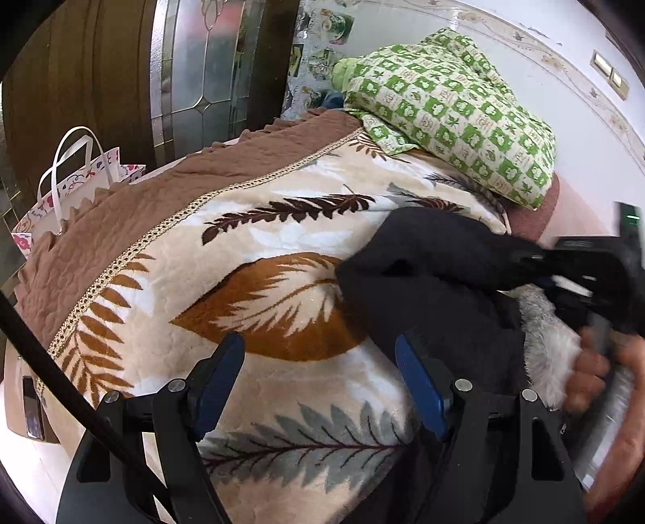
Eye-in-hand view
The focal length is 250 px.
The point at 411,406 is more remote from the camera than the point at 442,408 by 11 cm.
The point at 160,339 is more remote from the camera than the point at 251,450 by 3 cm.
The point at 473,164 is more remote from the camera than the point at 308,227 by 11 cm.
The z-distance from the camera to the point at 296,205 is 29 cm.
